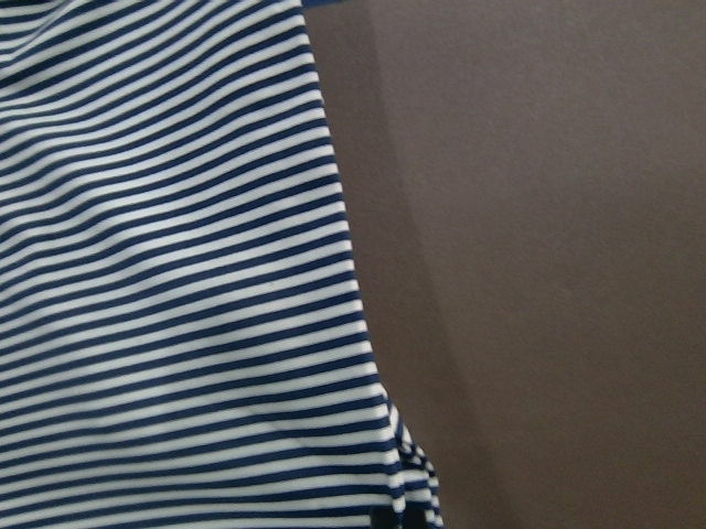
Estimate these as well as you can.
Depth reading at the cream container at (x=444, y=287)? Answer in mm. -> I can't tell, because I don't see any cream container.
